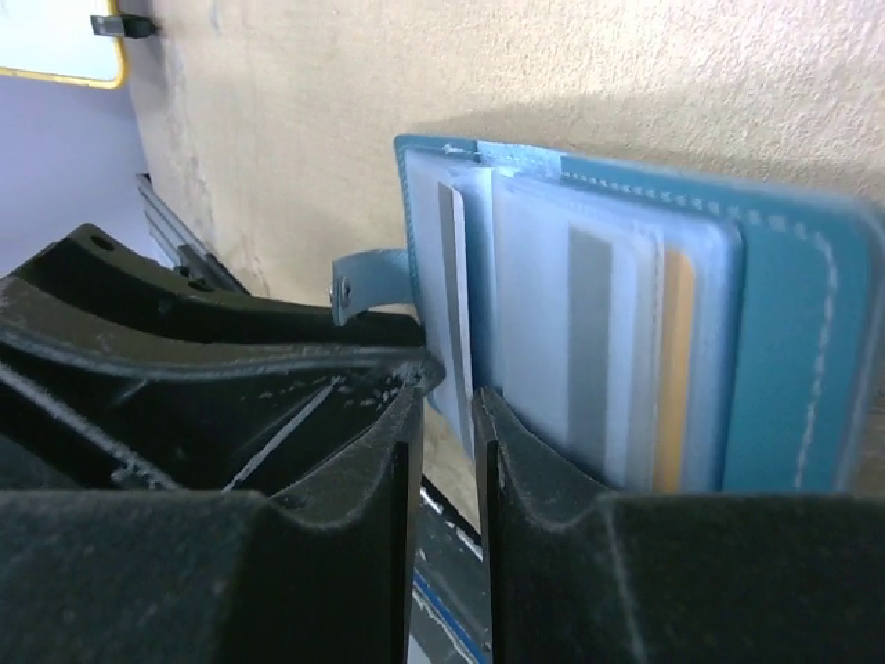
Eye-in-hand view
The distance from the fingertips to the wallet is 2.9 inches.
